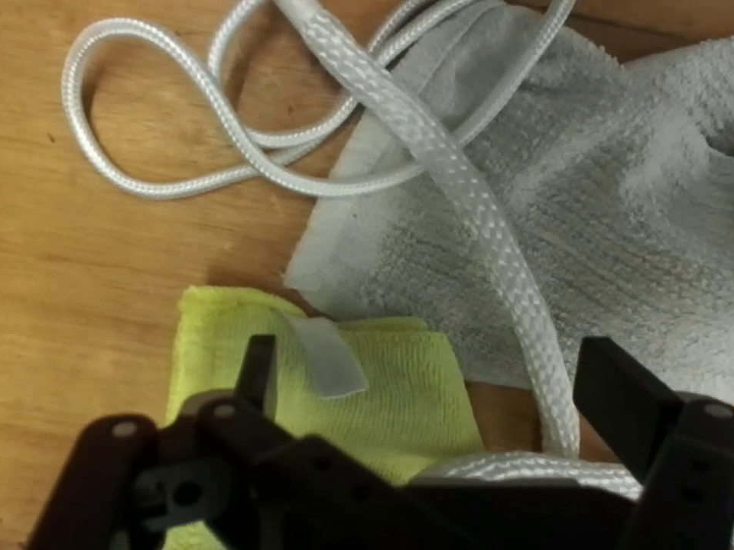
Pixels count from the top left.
Distance of the pale tag near x=332, y=359 from the lens?
a) 0.094 metres b) 0.190 metres c) 0.047 metres
-> b) 0.190 metres
How far do you reckon the grey-white towel near x=595, y=252 is from the pale tag near x=332, y=359?
a) 0.157 metres b) 0.100 metres c) 0.064 metres
-> b) 0.100 metres
the depth at the grey-white towel near x=595, y=252?
a) 0.094 metres b) 0.447 metres c) 0.043 metres d) 0.205 metres
-> d) 0.205 metres
Under 0.09 metres from the camera, the yellow-green cloth near x=412, y=406?
a) No b) Yes
-> a) No
For this image, determine the depth of the spot at x=194, y=75.
a) 0.178 metres b) 0.102 metres
-> a) 0.178 metres
What's the as-the-crow-flies distance from the spot at x=614, y=321 to the spot at x=562, y=289?
-> 0.020 metres
So is the spot at x=562, y=289 further from the camera than 0.1 metres, would you say?
a) No b) Yes
-> b) Yes
Report the point-to-point distance between the yellow-green cloth near x=412, y=406 and the spot at x=24, y=526.
a) 0.050 metres b) 0.090 metres c) 0.162 metres
-> c) 0.162 metres
